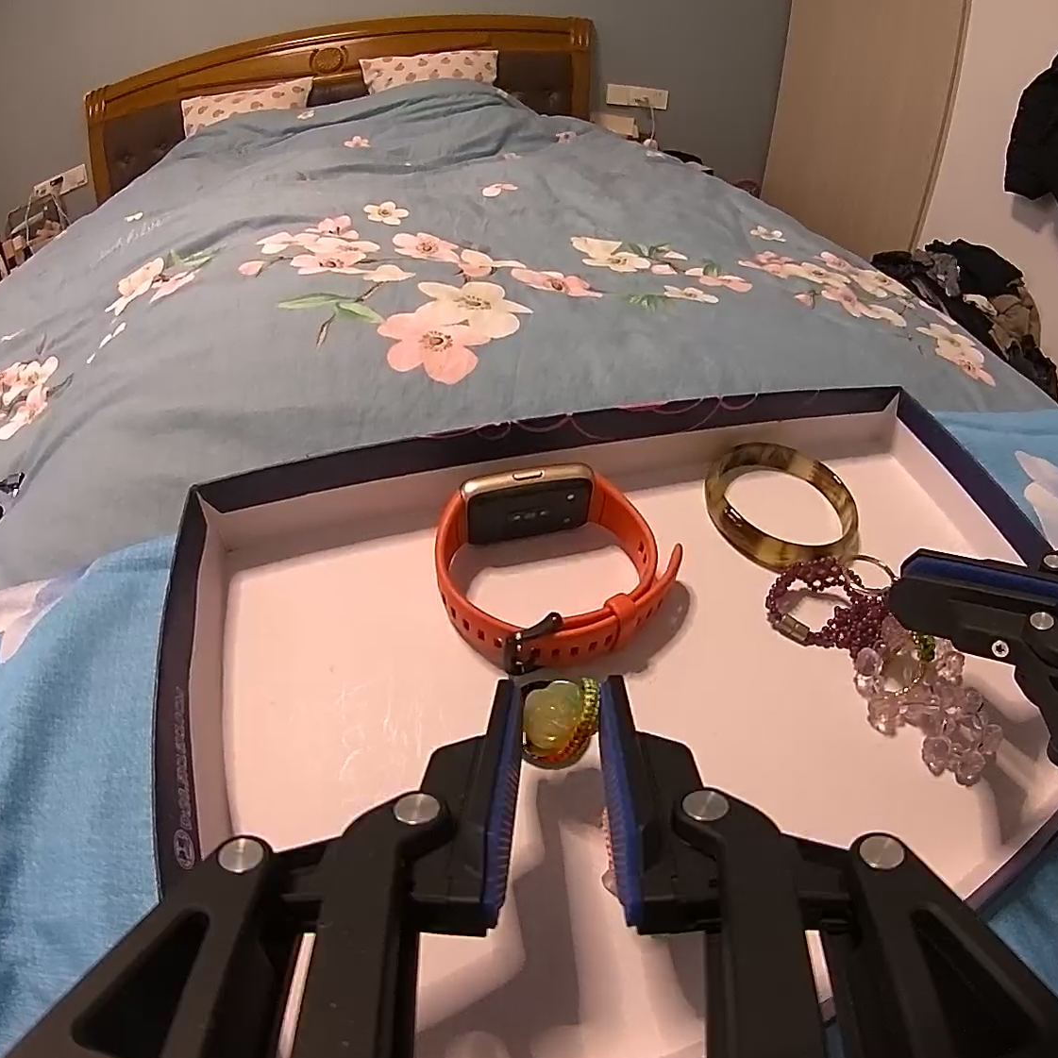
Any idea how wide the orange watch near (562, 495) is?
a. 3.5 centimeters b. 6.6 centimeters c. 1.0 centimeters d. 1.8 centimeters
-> b.
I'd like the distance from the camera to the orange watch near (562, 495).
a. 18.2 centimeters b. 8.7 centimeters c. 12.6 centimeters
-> a.
